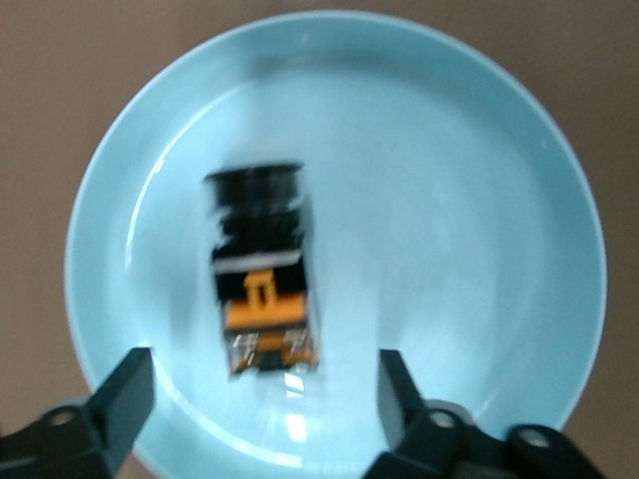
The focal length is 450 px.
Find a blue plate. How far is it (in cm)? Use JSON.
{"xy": [458, 248], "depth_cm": 16.0}
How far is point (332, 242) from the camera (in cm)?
16.2
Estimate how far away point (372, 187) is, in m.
0.160
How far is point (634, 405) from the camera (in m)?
0.164
